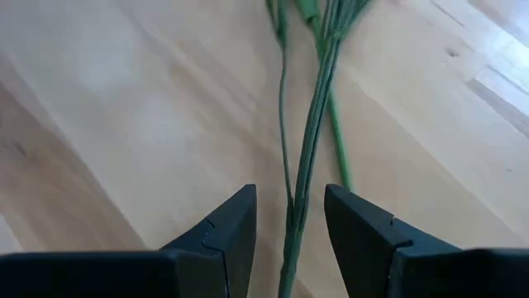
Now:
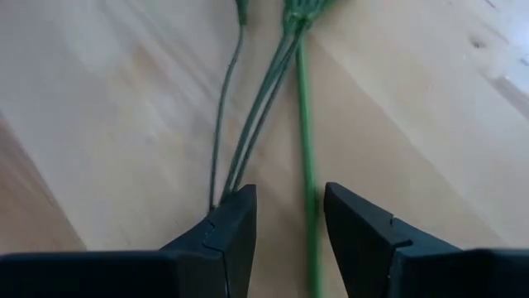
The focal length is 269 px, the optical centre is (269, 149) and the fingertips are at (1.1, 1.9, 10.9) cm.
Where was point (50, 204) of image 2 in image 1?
[103, 200]
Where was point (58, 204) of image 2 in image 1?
[112, 201]
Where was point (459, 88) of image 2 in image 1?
[443, 89]
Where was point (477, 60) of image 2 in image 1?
[453, 67]
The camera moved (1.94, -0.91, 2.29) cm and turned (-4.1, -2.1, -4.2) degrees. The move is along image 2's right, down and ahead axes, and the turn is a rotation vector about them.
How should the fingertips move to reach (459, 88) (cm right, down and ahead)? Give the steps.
Match in image 1: (443, 89)
Lens distortion: small
Corrected for the turn = (443, 89) rotated by (4.1, 2.1, 4.2) degrees = (465, 81)
Disparity in y = 81 - 88 = -7 px, too small to triangulate
Depth by eye ≈ 10.6 cm
Right of the camera = (x - centre x) · depth / focal length = (459 - 269) · 10.6 / 269 = 7.5 cm
Down from the camera = (y - centre y) · depth / focal length = (88 - 149) · 10.6 / 269 = -2.4 cm
Offset = (right, down, depth) - fingertips = (7.5, -2.4, 10.6) - (1.1, 1.9, 10.9) = (6.4, -4.3, -0.3) cm
Is that point where the fingertips would close? no
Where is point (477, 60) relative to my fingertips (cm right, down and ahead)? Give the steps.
Match in image 1: (453, 67)
Lens distortion: small
Corrected for the turn = (453, 67) rotated by (4.1, 2.1, 4.2) degrees = (479, 58)
Disparity in x = 479 - 477 = 2 px, too small to triangulate
Depth by eye ≈ 10.8 cm
Right of the camera ≈ 8.5 cm
Down from the camera ≈ -3.6 cm
Offset = (right, down, depth) - fingertips = (8.5, -3.6, 10.8) - (1.1, 1.9, 10.9) = (7.4, -5.5, -0.1) cm
Is that point where the fingertips would close? no
